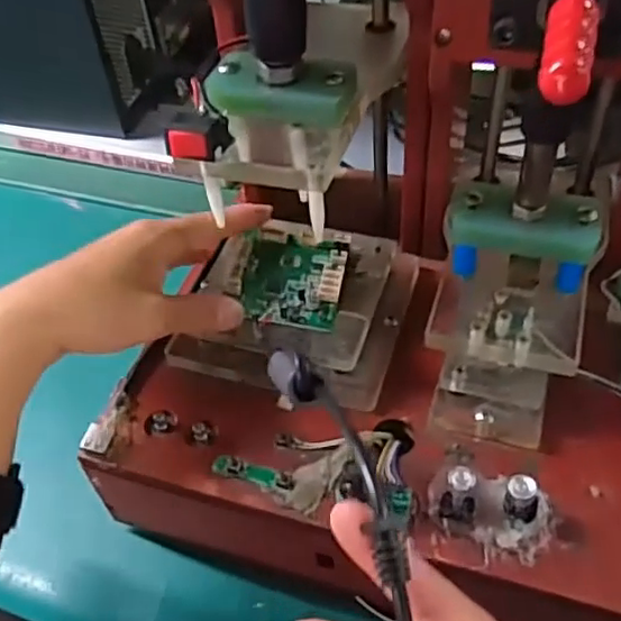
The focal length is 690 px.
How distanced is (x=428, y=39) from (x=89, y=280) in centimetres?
17.4

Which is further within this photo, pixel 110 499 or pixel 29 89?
pixel 29 89

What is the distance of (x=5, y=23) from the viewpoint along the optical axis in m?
0.624

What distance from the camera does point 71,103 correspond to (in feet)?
2.267

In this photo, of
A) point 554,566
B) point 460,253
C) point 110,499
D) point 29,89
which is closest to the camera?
point 554,566

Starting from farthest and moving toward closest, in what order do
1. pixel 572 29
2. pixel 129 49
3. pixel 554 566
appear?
pixel 129 49, pixel 554 566, pixel 572 29

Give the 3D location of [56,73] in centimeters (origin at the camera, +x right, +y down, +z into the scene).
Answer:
(-24.5, -22.9, 67.0)

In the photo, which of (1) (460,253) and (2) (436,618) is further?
(1) (460,253)

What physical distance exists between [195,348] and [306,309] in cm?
6.6

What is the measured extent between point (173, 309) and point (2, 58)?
1.509 ft

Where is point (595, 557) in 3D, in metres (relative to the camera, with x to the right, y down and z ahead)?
(0.115, 0.100, 0.279)

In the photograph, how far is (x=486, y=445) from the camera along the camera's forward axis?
317mm

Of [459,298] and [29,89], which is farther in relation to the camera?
[29,89]

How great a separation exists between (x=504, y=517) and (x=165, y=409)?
0.168 meters

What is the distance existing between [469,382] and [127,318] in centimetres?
15.8

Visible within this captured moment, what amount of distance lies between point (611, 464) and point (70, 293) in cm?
24.4

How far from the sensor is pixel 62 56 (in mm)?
664

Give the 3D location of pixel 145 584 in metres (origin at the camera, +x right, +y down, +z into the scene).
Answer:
(-0.087, 0.145, 0.362)

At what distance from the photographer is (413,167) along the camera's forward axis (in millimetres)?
364

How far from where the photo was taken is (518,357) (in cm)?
31.2

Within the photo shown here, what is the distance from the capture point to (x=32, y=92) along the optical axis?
669 millimetres

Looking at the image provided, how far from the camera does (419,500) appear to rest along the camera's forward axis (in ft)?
0.990

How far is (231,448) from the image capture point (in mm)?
327
